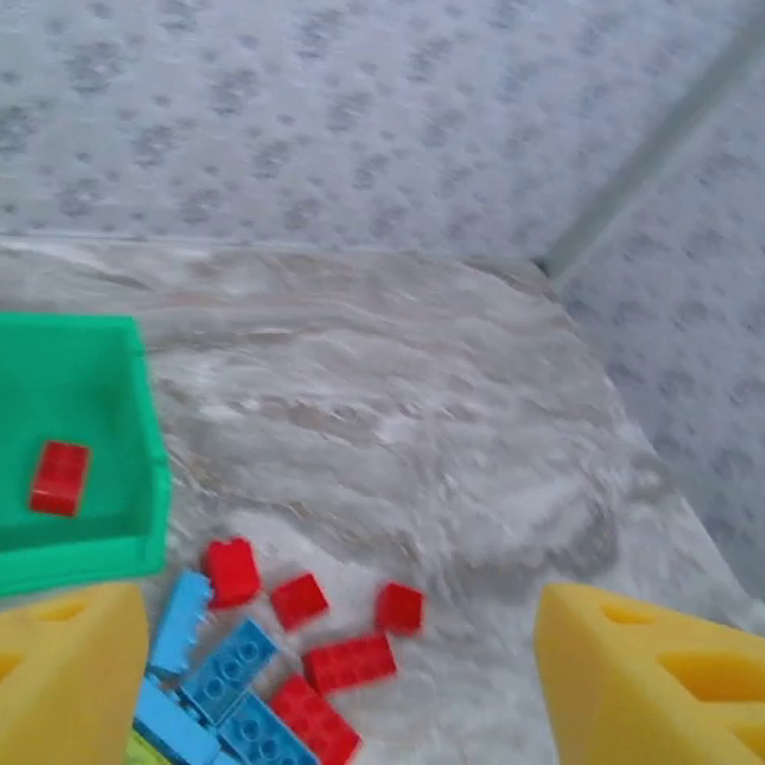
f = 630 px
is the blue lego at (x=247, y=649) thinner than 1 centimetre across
No
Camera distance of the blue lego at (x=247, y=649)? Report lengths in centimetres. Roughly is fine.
Around 42 centimetres.
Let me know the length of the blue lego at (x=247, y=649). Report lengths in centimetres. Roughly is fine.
Looks like 6 centimetres.
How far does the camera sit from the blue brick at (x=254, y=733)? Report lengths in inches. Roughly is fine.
Around 15 inches.
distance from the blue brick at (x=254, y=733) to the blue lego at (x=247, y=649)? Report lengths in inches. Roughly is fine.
Approximately 2 inches.
